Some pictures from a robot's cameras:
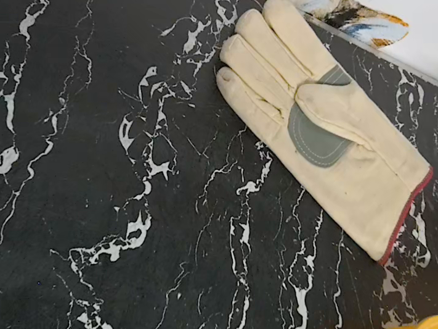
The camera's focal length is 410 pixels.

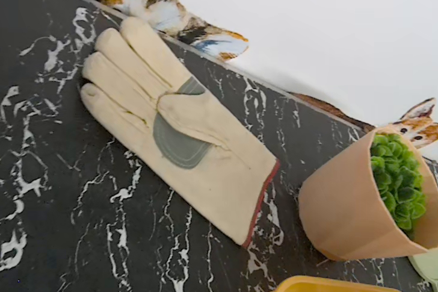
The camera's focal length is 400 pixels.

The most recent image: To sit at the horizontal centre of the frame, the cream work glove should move right.
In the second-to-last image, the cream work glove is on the right.
